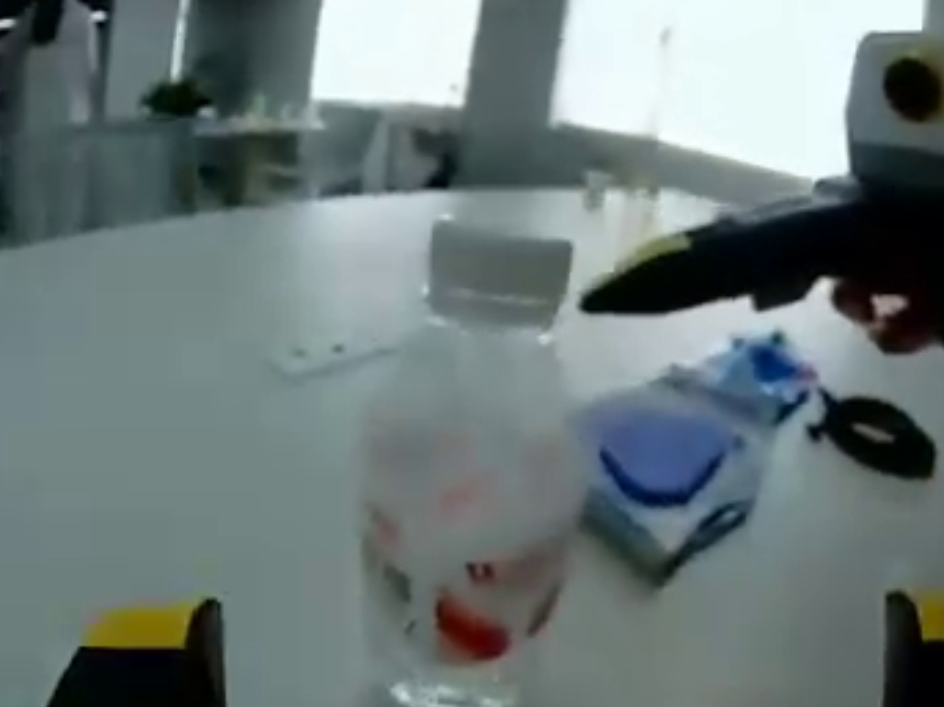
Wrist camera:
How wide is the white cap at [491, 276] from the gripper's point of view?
Approx. 1.8 cm
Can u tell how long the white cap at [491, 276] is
Approx. 3.0 cm
